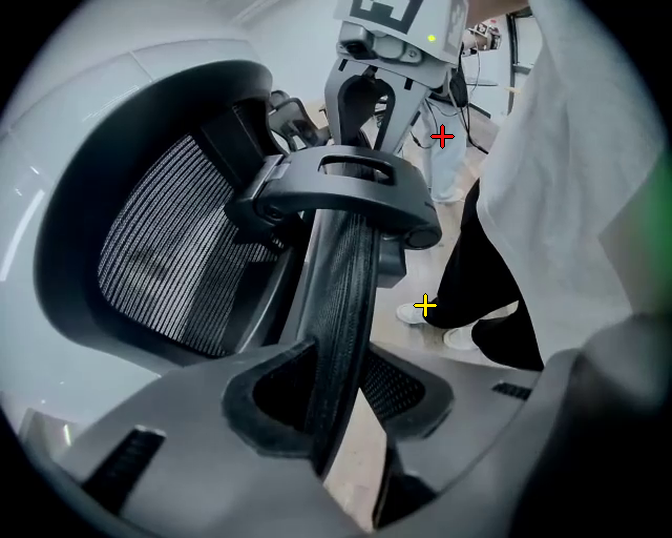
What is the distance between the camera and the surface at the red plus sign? 62.1 centimetres
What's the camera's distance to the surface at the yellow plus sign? 71.0 centimetres
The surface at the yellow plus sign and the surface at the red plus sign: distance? 92.3 centimetres
